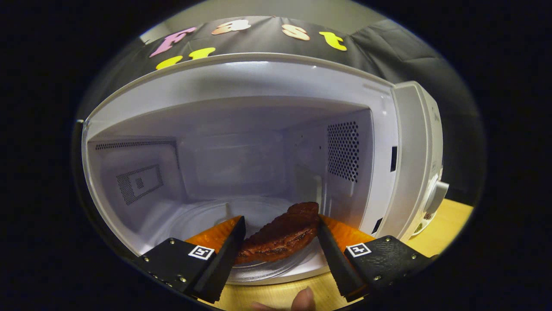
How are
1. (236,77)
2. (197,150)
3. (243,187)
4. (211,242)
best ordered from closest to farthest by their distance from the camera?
(236,77) → (211,242) → (197,150) → (243,187)

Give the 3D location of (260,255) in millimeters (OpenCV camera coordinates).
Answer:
(-16, 90, 92)

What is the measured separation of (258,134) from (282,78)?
0.693 feet

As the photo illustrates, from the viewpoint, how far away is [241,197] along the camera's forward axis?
0.955 ft

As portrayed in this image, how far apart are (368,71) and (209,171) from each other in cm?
101.1

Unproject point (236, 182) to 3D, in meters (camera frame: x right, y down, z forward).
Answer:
(-0.095, 0.052, 0.292)

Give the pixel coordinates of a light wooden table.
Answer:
(446, 227)

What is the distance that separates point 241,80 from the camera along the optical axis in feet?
0.21

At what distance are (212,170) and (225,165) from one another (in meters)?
0.03

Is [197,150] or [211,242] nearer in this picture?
[211,242]

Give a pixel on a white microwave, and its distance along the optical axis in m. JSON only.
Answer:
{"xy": [241, 77], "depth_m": 0.062}

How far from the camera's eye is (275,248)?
9.6 cm

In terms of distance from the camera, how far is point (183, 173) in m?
0.26

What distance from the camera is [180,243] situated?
63 millimetres

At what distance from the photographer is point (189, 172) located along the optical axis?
264 millimetres

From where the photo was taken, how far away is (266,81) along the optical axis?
65 mm

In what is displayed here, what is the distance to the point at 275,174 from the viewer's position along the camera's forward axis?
303mm

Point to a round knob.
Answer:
[436, 196]

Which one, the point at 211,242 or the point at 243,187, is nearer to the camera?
the point at 211,242

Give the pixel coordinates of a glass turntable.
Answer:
[202, 217]

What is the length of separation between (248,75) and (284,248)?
0.14 m
